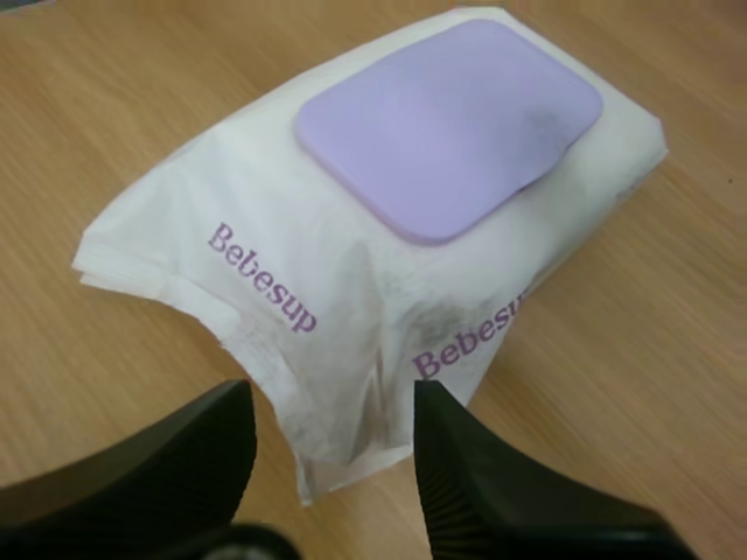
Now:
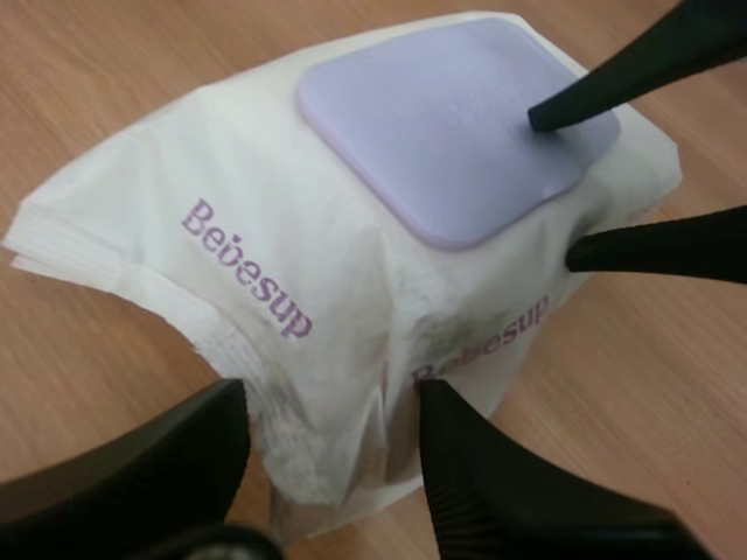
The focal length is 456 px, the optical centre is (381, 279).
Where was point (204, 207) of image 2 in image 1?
[225, 228]
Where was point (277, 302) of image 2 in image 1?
[287, 304]
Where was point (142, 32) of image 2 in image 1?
[167, 56]
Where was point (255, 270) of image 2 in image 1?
[268, 278]
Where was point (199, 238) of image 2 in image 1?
[222, 254]
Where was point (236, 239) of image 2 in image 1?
[252, 254]
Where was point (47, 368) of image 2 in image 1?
[114, 356]
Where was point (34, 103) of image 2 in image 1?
[83, 133]
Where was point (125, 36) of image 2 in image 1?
[152, 63]
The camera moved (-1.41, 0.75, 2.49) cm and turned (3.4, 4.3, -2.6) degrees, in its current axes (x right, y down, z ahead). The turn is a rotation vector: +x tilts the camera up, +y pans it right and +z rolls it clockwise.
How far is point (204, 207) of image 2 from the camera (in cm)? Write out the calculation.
In image 1: (225, 228)
Lens distortion: small
Without the rotation = (225, 228) rotated by (-3.4, -4.3, 2.6) degrees = (189, 246)
Disparity in y = 246 - 207 = 39 px
Pixels from centre = 246 - 279 = -33 px
Depth = (focal length * move down - pixels from centre * move ahead) / disparity = (456 * 0.75 - (-33) * 2.49) / 39 = (342 - (-82.17)) / 39 = 424.17 / 39 = 10.9 cm
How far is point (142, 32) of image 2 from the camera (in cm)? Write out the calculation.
In image 1: (167, 56)
Lens distortion: small
Without the rotation = (167, 56) rotated by (-3.4, -4.3, 2.6) degrees = (140, 71)
Disparity in y = 71 - 32 = 39 px
Pixels from centre = 71 - 279 = -208 px
Depth = (focal length * move down - pixels from centre * move ahead) / disparity = (456 * 0.75 - (-208) * 2.49) / 39 = (342 - (-517.92)) / 39 = 859.92 / 39 = 22.0 cm
